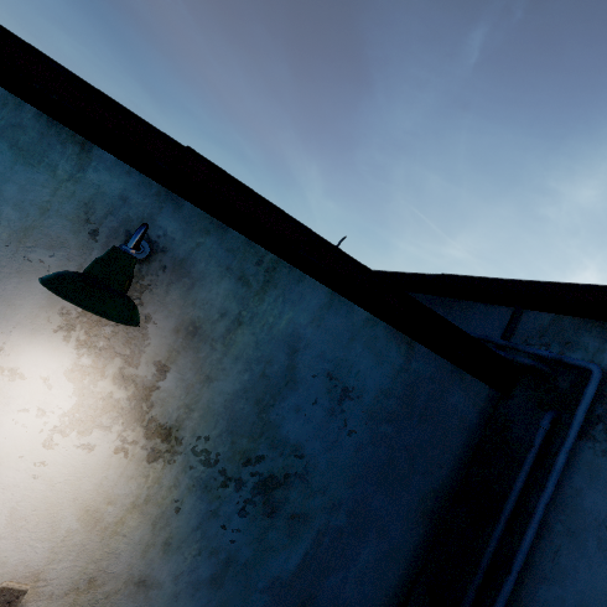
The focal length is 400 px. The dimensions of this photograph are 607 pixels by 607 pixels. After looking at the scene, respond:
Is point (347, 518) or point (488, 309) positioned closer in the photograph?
point (347, 518)

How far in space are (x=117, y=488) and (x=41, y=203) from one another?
1702mm

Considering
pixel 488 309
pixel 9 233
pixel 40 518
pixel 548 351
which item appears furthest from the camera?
pixel 488 309

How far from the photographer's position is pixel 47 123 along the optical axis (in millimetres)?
2189

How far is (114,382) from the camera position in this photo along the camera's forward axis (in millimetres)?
2452

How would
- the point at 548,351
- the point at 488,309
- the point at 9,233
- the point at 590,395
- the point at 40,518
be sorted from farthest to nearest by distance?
the point at 488,309
the point at 548,351
the point at 590,395
the point at 40,518
the point at 9,233

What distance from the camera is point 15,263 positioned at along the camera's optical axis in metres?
2.23

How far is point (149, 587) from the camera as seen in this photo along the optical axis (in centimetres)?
265

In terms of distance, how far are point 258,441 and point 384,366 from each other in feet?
3.40

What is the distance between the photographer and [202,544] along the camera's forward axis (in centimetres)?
272

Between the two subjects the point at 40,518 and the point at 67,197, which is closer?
the point at 67,197

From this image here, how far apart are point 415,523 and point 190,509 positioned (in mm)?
1731

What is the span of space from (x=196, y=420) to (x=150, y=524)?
2.18 ft

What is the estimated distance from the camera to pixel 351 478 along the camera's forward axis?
2993 millimetres

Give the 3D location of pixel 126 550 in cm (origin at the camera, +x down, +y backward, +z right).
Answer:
(147, -259, -105)

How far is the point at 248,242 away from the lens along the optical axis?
258cm

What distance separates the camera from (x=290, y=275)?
268cm

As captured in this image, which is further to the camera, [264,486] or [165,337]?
[264,486]

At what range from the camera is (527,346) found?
334 cm

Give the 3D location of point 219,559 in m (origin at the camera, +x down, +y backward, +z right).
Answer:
(1.65, -2.77, -0.53)

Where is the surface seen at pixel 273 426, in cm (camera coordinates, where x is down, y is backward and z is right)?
(82, -277, -19)

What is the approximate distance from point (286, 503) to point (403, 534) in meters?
1.03

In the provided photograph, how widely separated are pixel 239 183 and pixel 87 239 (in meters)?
0.92
